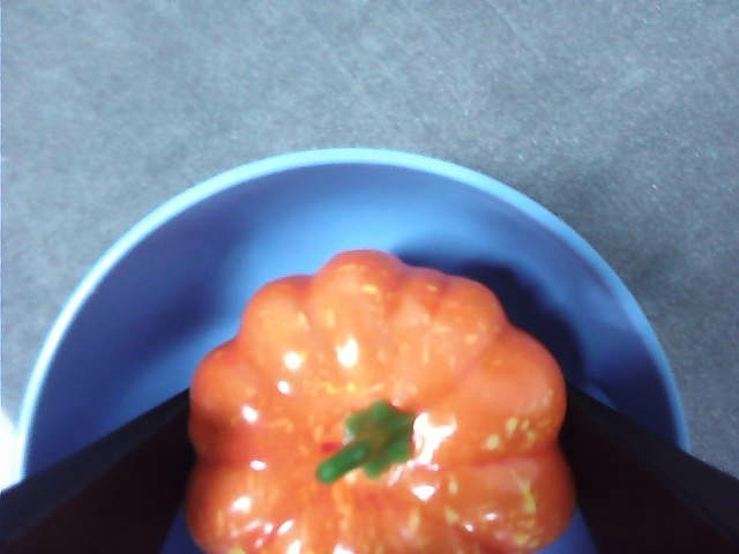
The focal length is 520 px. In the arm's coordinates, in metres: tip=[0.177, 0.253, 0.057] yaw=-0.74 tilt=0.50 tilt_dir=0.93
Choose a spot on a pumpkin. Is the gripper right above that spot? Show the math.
Pumpkin: at (380, 434)
Where the gripper would land: (382, 400)
Offset right in the image ≈ 0.001 m
Offset up in the image ≈ -0.002 m
Image right, in the arm's axes = (cos(yaw), sin(yaw)) = (cos(-0.74), sin(-0.74)) = (0.738, -0.674)
Image up, in the arm's axes = (-sin(yaw), cos(yaw)) = (0.674, 0.738)
Move = offset right × image right + offset up × image up = 0.001 × (0.738, -0.674) + (-0.002) × (0.674, 0.738) = (-0.001, -0.002) m
New position = tip + move = (0.177, 0.253) + (-0.001, -0.002) = (0.176, 0.251) m
Distance to move = √((-0.001)² + (-0.002)²) = 0.002 m
Lined up (within 0.02 m)? 0.002 < 0.02, so yes
